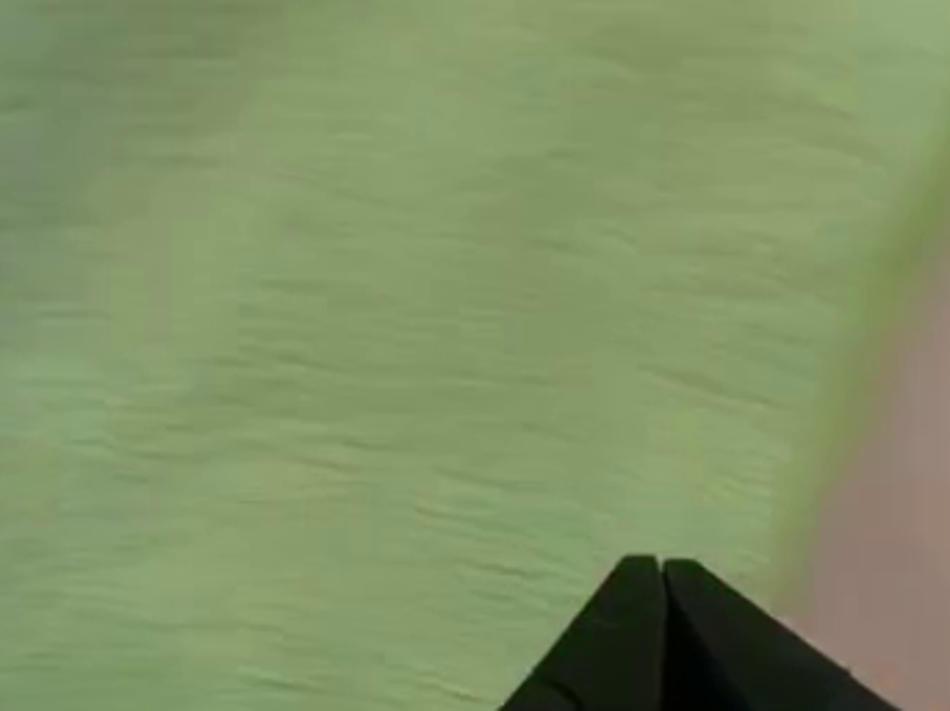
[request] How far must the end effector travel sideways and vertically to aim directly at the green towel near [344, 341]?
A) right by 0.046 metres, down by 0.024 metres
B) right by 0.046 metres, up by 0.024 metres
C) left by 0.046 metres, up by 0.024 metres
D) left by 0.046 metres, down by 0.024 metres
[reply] C
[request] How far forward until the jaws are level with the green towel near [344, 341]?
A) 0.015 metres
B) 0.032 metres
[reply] B
